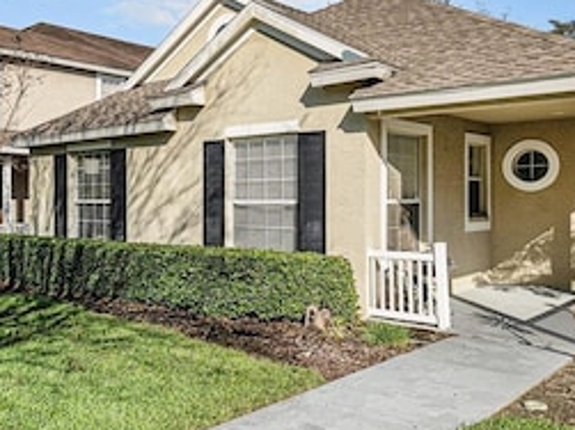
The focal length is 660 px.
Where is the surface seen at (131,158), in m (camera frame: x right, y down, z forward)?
(-2.90, -1.04, 11.91)

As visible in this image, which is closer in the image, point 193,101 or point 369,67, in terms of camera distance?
point 369,67

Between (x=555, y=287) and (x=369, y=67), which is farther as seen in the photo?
(x=555, y=287)

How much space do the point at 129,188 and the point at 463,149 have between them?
5809mm

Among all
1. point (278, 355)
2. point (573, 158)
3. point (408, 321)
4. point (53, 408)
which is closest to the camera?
point (53, 408)

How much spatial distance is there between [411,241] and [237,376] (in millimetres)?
4480

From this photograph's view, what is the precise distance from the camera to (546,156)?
39.2 feet

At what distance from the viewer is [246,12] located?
10.1m

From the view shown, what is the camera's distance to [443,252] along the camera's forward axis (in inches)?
343

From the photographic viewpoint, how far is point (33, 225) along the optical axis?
577 inches

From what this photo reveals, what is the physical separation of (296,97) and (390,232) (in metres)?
2.37

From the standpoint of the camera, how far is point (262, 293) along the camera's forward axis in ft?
30.5

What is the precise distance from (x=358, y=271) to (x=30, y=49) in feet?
51.1

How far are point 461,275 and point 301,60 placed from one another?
4617 millimetres

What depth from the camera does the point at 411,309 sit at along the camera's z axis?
9116 millimetres

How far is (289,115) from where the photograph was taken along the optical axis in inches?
388

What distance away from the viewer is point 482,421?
5.81 m

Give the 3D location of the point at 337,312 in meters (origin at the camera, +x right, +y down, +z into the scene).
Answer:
(0.60, 1.27, 8.96)

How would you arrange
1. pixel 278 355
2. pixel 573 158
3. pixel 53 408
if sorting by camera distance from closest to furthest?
pixel 53 408
pixel 278 355
pixel 573 158

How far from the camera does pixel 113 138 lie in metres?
12.0

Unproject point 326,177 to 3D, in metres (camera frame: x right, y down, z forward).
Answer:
(0.49, -0.54, 9.53)

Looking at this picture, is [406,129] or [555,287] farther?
[555,287]

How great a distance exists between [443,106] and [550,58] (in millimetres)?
1326
